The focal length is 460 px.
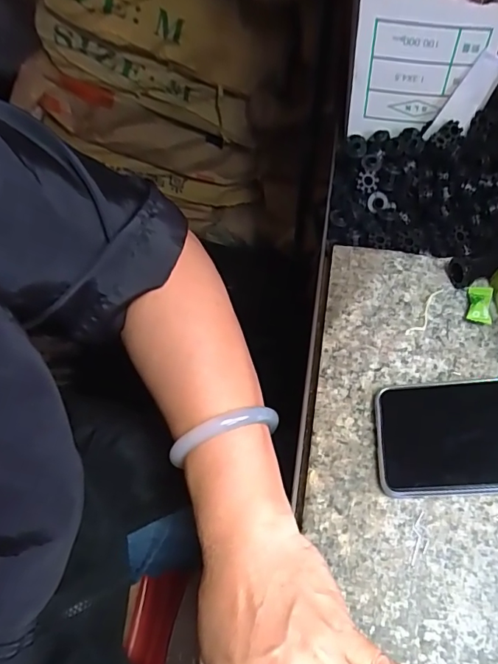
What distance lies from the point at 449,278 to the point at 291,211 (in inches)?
36.45

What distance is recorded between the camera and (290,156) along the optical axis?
3.663 ft

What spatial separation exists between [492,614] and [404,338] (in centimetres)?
18.9

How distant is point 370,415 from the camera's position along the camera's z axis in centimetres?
30.5

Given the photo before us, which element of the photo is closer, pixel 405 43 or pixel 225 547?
pixel 225 547

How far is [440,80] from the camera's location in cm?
39.7

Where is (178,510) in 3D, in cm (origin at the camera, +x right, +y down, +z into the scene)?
(-5.8, 16.5, 42.3)

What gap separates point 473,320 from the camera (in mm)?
331

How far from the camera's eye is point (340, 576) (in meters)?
0.25

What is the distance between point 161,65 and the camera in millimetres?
1040

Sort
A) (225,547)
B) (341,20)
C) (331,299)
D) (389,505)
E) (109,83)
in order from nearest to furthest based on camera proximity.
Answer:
1. (225,547)
2. (389,505)
3. (331,299)
4. (341,20)
5. (109,83)

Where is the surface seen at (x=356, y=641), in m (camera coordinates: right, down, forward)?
(0.057, 0.163, 0.220)

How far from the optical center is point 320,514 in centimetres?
27.5

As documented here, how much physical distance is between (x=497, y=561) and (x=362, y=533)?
3.30 inches

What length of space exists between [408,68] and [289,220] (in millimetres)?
872

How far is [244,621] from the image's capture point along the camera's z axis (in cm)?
22.2

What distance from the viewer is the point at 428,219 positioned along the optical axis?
1.315ft

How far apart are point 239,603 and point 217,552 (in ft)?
0.10

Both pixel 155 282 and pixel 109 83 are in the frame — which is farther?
pixel 109 83

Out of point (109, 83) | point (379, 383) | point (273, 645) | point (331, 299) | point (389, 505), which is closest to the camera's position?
point (273, 645)

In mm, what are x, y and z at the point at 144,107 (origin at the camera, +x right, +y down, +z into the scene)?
(-212, -489, 1165)

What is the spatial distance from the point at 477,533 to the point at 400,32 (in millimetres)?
376

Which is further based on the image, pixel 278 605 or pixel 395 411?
pixel 395 411
